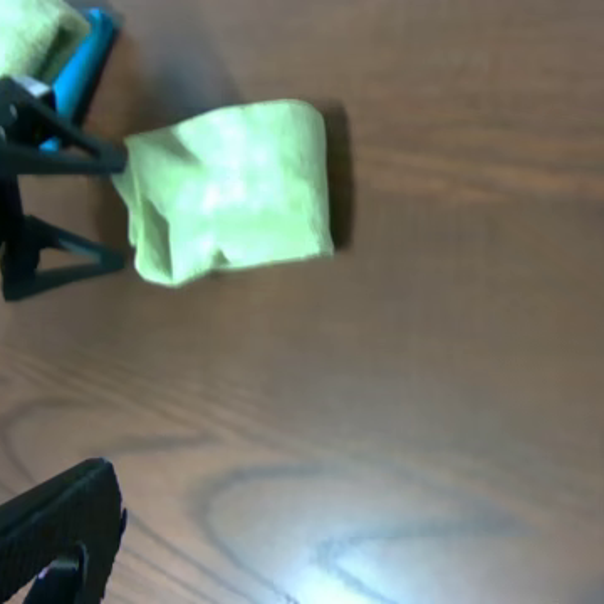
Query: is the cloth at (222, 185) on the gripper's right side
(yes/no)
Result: no
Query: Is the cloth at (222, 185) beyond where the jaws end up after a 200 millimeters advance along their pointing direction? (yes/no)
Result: yes
